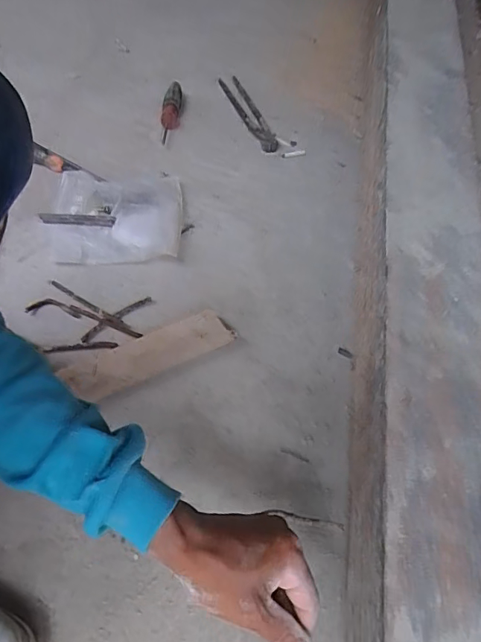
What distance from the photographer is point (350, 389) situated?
0.60 metres

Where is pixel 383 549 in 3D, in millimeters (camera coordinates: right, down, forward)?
(117, 188, 376)

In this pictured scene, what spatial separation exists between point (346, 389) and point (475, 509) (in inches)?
8.87

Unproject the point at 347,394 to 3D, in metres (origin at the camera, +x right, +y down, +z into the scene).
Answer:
(0.136, 0.095, 0.595)

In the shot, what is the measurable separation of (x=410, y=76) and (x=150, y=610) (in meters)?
0.78

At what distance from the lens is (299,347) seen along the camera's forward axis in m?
0.63

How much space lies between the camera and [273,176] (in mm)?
800

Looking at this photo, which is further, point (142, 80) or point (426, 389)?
point (142, 80)

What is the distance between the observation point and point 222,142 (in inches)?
32.36

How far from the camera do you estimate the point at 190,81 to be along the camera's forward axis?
37.37 inches

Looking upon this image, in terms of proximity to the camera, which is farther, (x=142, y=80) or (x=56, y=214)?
(x=142, y=80)

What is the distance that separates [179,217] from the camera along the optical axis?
715 mm

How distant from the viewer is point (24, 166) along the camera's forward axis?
317mm

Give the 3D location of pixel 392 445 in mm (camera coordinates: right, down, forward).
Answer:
(138, 113, 423)

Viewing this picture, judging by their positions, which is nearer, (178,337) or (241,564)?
(241,564)

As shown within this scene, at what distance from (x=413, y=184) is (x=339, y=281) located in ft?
0.53

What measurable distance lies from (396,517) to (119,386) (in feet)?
1.14

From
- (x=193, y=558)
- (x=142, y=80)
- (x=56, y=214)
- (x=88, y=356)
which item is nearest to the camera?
(x=193, y=558)

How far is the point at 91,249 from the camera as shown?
684mm

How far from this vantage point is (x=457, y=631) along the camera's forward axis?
345 mm

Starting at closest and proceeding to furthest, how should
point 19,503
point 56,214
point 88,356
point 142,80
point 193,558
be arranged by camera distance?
point 193,558
point 19,503
point 88,356
point 56,214
point 142,80

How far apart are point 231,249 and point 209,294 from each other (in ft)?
0.30

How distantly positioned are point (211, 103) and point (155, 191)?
27.7 centimetres
